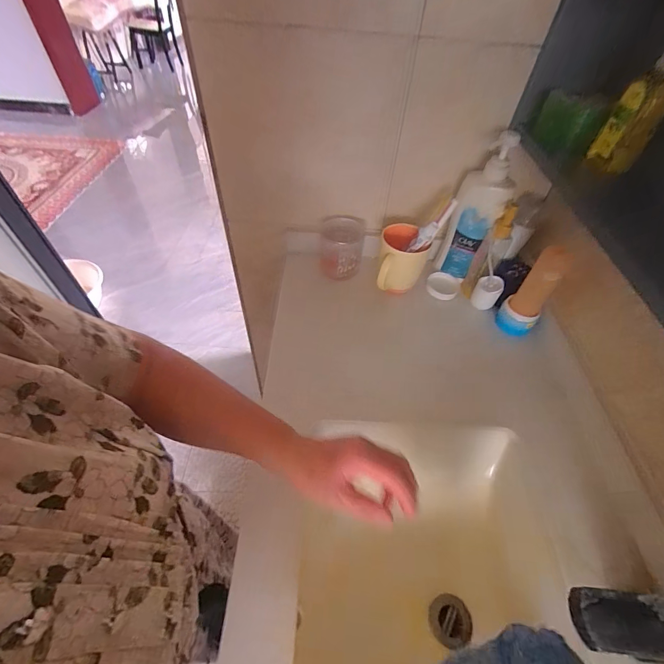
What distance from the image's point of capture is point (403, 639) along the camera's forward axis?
0.44 meters

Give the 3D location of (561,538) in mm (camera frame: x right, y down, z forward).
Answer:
(303, 272, 447)

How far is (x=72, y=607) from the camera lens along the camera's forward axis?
0.17m

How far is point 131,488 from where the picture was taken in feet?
0.75

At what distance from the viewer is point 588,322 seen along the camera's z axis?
19.19 inches

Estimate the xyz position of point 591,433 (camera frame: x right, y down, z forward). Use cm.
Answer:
(36.1, 14.2, 47.2)

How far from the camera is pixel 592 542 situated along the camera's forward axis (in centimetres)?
42.2

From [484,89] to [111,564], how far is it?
0.69 metres

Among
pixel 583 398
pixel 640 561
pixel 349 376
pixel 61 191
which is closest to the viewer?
pixel 640 561

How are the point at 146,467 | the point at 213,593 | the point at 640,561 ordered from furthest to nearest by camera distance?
the point at 640,561, the point at 213,593, the point at 146,467

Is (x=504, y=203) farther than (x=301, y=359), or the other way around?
(x=301, y=359)

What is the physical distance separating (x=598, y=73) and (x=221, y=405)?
603mm

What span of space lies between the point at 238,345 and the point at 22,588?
4.564 ft

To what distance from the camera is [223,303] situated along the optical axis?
165.3cm

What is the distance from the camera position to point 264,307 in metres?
0.84

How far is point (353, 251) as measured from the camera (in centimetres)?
61.3

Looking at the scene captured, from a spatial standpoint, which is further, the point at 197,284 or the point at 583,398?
the point at 197,284

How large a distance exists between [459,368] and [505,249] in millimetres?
260

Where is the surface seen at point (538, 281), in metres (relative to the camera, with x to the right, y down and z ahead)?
(0.318, -0.078, 0.524)

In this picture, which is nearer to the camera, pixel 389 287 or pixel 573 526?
pixel 573 526

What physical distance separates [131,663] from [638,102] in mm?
653

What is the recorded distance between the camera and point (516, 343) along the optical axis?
1.991ft

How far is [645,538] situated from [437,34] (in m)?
0.67
